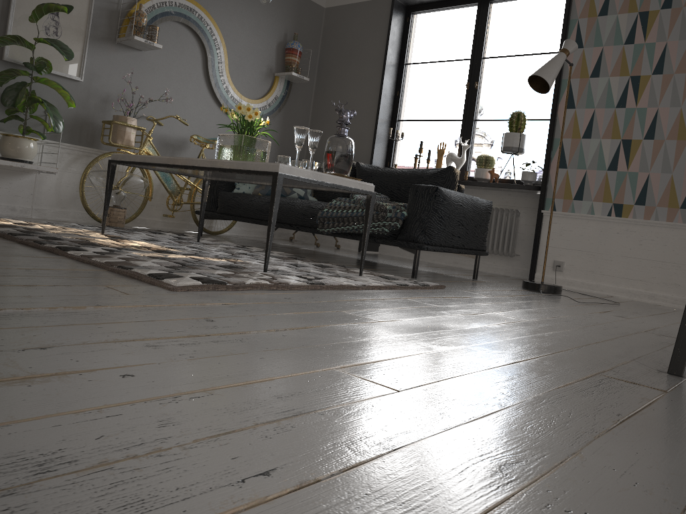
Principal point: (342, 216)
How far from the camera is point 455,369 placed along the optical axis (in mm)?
1313

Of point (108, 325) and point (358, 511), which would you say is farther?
point (108, 325)

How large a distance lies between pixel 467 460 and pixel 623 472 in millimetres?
229

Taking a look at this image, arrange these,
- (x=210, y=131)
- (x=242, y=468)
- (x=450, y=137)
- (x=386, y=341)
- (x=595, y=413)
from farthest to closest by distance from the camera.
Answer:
(x=450, y=137) > (x=210, y=131) > (x=386, y=341) > (x=595, y=413) > (x=242, y=468)

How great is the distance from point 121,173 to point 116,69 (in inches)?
40.1

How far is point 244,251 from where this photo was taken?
12.2 feet

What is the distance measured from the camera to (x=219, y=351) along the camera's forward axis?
1201 millimetres

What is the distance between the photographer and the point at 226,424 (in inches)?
31.5

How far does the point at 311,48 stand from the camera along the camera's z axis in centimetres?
652

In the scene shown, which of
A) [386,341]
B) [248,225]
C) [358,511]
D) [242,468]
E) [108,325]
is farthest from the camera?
[248,225]

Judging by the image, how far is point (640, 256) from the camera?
172 inches

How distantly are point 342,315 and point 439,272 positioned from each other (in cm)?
266

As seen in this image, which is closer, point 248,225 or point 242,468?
point 242,468

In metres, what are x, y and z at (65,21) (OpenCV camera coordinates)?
(-2.09, -1.47, 4.46)

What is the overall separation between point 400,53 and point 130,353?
550 centimetres

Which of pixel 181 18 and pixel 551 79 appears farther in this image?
pixel 181 18

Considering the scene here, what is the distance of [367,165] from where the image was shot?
15.6 ft

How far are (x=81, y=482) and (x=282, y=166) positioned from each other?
6.86ft

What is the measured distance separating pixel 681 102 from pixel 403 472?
4428 mm

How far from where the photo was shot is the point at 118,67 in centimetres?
484

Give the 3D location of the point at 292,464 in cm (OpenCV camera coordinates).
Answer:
(-6, 29, 70)

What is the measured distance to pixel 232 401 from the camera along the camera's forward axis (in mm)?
900

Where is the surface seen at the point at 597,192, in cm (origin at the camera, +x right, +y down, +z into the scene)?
(197, -19, 459)
